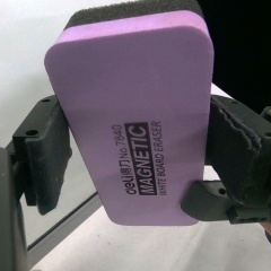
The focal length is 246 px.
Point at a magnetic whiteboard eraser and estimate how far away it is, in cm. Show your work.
Pixel: (131, 113)
Endpoints: (64, 112), (208, 112)
Apparent size = 208 - 64 = 144 px
Physical size: about 5.3 cm
Distance from the camera = focal length * physical size / apparent size = 246 * 5.3 / 144 = 9.1 cm
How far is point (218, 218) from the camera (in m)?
0.115
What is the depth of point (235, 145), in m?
0.083
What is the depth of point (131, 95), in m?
0.087
